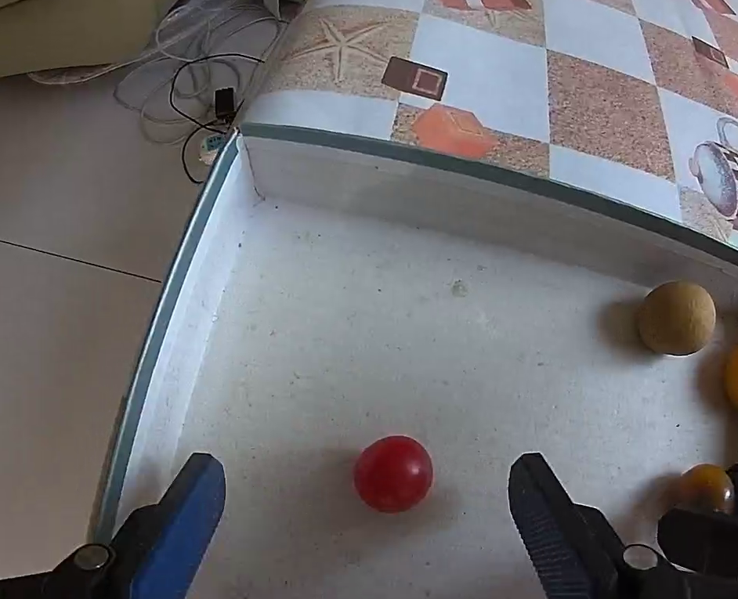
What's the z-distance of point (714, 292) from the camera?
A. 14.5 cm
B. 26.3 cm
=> A
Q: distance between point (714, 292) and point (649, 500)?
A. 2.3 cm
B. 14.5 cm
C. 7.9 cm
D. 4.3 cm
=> C
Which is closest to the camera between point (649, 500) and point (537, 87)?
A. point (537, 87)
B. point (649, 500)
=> B
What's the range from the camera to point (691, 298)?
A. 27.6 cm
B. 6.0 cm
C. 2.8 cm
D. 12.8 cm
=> D
